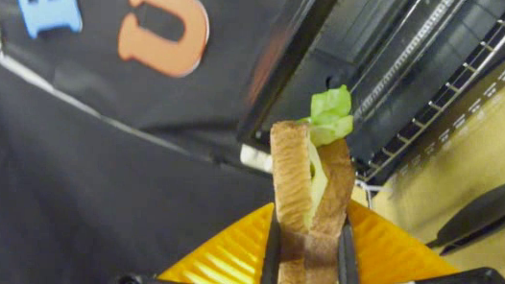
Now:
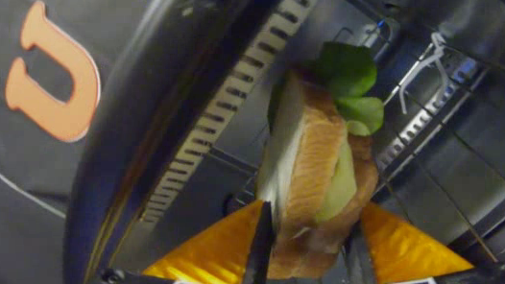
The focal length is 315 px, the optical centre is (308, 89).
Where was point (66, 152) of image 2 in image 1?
[180, 84]
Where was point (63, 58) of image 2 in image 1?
[172, 5]
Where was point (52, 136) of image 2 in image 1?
[165, 74]
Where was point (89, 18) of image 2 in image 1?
out of view
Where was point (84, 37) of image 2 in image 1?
out of view
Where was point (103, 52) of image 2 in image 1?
out of view
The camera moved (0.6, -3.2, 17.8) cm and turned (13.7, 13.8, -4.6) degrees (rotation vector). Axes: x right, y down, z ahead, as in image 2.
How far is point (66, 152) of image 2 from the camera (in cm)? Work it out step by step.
In image 1: (180, 84)
Lens distortion: too large to triangulate
Estimated depth ≈ 60.0 cm
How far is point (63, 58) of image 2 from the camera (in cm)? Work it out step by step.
In image 1: (172, 5)
Lens distortion: too large to triangulate
Estimated depth ≈ 54.1 cm
